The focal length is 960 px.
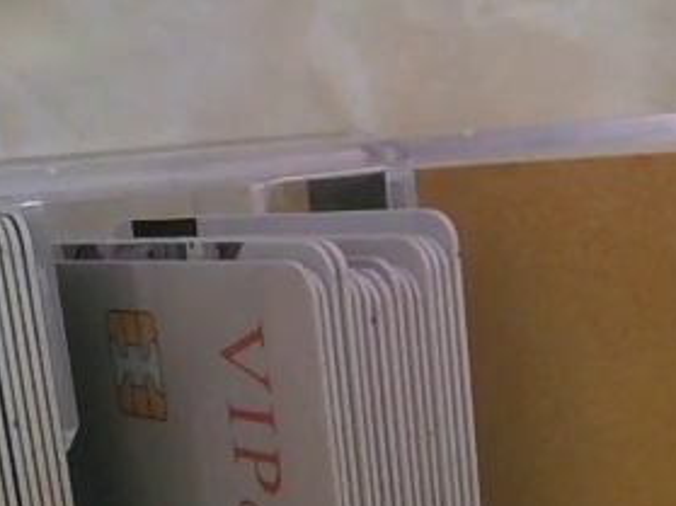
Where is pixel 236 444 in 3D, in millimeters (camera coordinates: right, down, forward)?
(-10, 18, 91)

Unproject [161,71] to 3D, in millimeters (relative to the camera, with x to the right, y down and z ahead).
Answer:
(-25, -25, 139)

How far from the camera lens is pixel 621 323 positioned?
0.092m

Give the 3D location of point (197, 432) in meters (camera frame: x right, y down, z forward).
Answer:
(-0.014, 0.018, 0.095)

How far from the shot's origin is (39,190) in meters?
0.137

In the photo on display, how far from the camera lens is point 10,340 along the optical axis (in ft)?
0.295

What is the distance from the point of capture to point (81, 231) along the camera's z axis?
0.138 meters

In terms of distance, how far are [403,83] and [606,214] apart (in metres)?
0.060

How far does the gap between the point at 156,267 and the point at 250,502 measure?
0.025 m

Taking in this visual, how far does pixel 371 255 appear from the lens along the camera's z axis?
8.5 cm

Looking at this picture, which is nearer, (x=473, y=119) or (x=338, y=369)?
(x=338, y=369)

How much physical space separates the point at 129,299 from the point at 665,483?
0.189 feet

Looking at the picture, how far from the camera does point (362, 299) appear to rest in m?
0.081

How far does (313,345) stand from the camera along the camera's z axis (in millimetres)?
80

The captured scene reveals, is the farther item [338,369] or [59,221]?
[59,221]

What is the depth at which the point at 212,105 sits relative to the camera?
14.1cm

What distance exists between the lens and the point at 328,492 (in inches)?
3.21

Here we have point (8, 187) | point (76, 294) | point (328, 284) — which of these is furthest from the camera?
point (8, 187)

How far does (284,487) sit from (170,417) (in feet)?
0.059

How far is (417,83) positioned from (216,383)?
72mm

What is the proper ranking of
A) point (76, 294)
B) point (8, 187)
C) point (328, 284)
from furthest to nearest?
1. point (8, 187)
2. point (76, 294)
3. point (328, 284)

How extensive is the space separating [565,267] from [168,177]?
0.218ft

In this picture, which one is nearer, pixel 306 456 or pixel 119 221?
pixel 306 456
